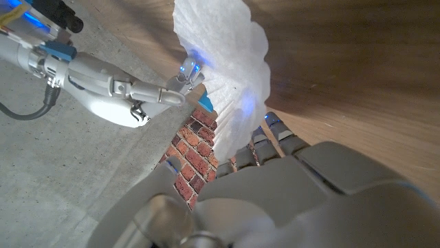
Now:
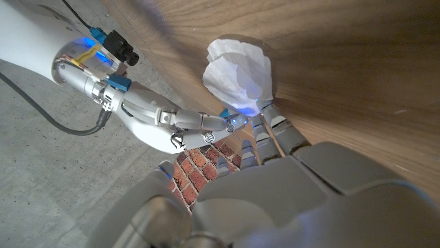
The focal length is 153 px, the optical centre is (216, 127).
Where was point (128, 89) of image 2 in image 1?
moved
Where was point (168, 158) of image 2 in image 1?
[164, 142]
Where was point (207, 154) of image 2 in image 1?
[200, 133]
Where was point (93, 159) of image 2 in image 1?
[90, 153]
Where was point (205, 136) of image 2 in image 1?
moved
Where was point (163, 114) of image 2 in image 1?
moved
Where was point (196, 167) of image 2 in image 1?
[191, 146]
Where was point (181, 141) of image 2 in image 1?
moved
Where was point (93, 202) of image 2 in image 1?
[98, 192]
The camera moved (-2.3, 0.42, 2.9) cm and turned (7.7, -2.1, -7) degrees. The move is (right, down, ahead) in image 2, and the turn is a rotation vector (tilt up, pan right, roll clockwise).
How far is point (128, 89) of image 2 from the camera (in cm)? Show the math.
Same point in image 1: it moved, so can't triangulate
Estimated depth ≈ 20.1 cm
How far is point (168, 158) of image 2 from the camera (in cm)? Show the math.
Same point in image 1: (164, 142)
Lens distortion: small
Corrected for the turn = (164, 142) rotated by (-7.7, 2.1, 7) degrees = (167, 157)
Disparity in x = 167 − 168 = -1 px, too small to triangulate
Estimated depth ≈ 98.2 cm
